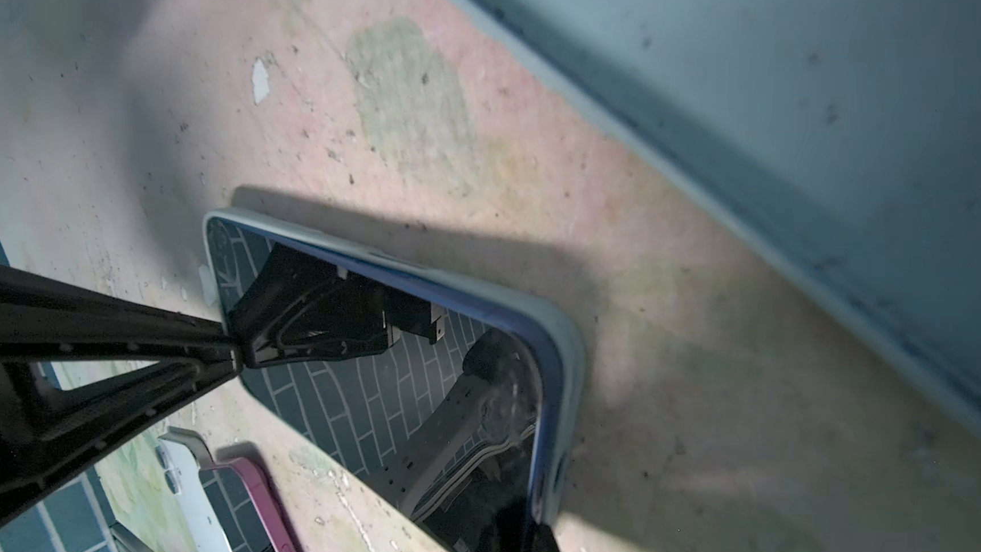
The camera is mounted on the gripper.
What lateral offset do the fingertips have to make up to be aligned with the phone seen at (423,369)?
2.3 centimeters to the left.
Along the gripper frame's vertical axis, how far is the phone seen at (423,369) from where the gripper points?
2.7 centimeters up.
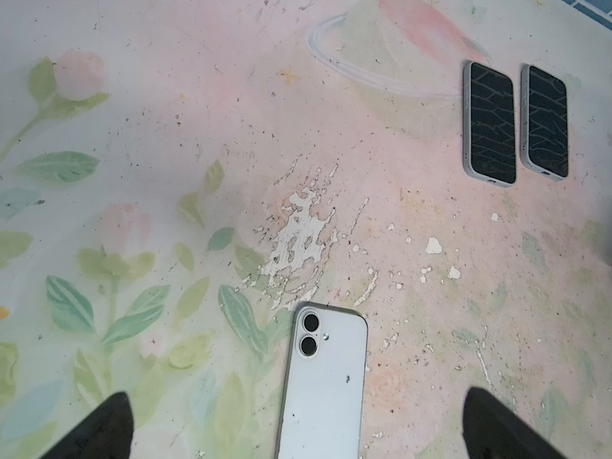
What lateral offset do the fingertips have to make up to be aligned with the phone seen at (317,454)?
2.1 centimeters to the right.
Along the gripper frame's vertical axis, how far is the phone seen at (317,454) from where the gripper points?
20.9 centimeters down.
